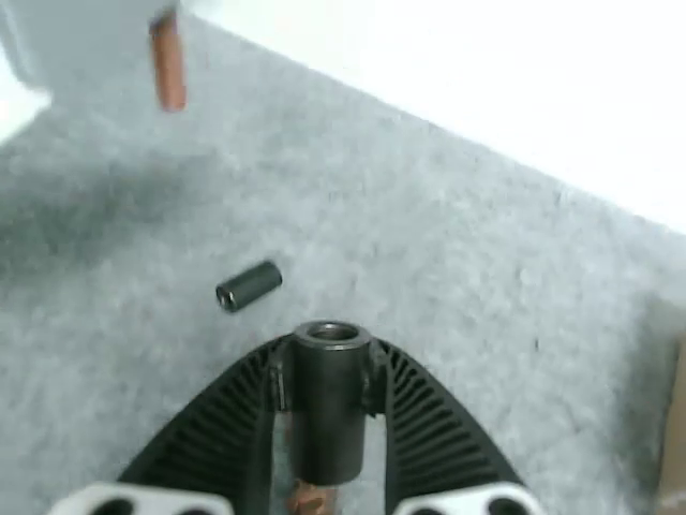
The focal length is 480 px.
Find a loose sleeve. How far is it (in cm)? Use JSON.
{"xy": [249, 285], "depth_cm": 26.2}
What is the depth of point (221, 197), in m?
0.340
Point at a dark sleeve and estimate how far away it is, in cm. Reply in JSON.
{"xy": [325, 413], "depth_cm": 11.4}
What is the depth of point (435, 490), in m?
0.079
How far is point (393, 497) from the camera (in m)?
0.080
